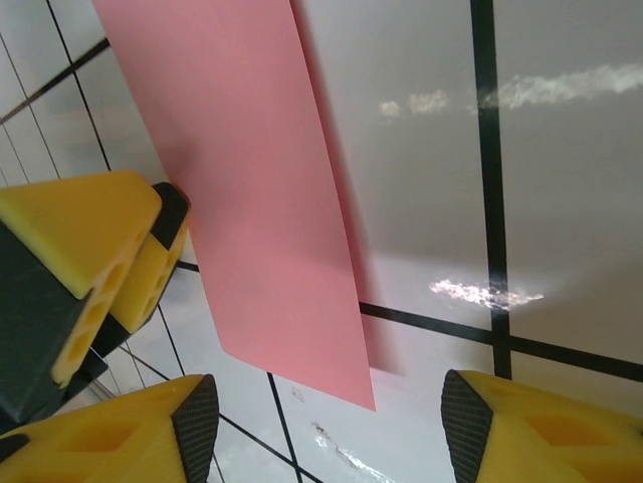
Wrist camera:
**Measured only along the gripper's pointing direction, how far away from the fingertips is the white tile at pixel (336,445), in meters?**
0.038

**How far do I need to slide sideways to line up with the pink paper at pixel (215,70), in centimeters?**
3.5 to the left

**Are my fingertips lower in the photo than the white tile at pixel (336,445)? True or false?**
false

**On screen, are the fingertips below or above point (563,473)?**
above

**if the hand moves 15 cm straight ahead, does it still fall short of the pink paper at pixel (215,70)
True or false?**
false

